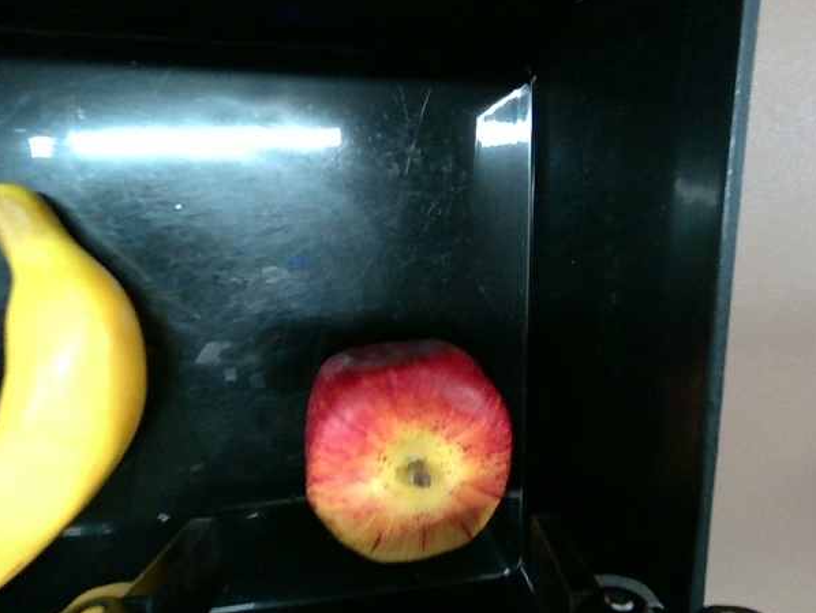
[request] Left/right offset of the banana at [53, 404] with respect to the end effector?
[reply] My estimate is 9.8 centimeters left.
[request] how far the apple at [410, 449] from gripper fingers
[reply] Looks like 3.0 centimeters.
